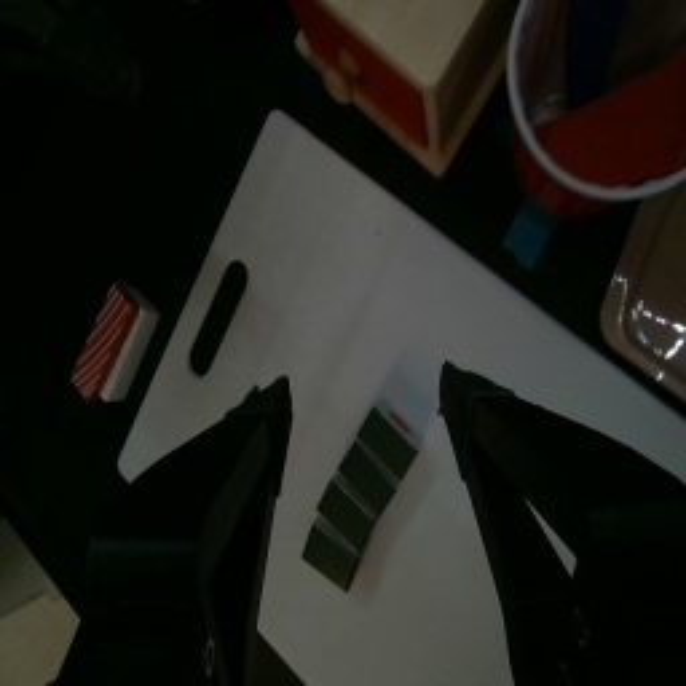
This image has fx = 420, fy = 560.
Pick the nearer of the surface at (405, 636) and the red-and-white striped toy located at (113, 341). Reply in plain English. Closer: the surface at (405, 636)
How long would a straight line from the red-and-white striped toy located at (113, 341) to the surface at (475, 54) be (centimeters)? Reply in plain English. Roughly 32.4 centimeters.
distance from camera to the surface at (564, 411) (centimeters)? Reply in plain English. The camera is 28.9 centimeters from the surface at (564, 411).
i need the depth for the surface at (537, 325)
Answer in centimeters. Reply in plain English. Somewhere near 29.5 centimeters.
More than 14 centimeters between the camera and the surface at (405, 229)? Yep
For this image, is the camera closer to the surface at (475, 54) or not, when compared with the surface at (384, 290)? Yep
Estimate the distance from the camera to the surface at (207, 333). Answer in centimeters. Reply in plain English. The surface at (207, 333) sits about 36.8 centimeters away.
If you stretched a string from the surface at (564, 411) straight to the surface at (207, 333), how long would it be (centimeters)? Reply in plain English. My estimate is 28.7 centimeters.
